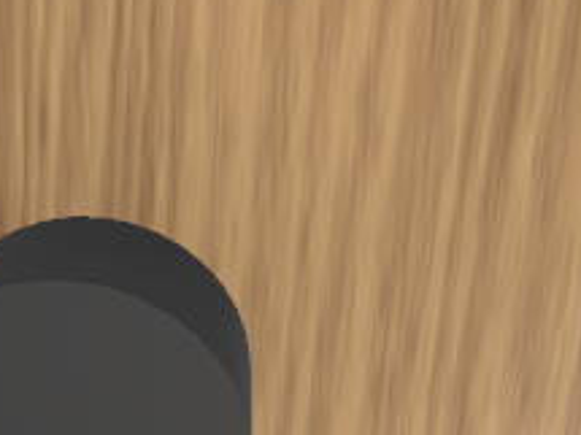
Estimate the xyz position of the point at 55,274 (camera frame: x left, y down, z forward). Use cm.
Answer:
(3.4, 0.8, 15.9)

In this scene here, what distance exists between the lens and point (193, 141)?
0.184 meters

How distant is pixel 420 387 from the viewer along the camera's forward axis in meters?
0.198

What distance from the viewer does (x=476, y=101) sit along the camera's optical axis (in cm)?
18.4

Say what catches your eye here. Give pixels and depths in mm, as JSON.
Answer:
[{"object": "cap", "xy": [68, 420], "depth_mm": 163}]

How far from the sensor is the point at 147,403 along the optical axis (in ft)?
0.532

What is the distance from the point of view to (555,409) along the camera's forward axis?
0.657 ft

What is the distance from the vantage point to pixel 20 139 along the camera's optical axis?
18.3 cm

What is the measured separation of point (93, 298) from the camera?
0.516 ft

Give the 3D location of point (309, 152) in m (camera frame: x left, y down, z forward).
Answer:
(-0.003, -0.011, 0.185)

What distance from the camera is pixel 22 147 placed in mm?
183
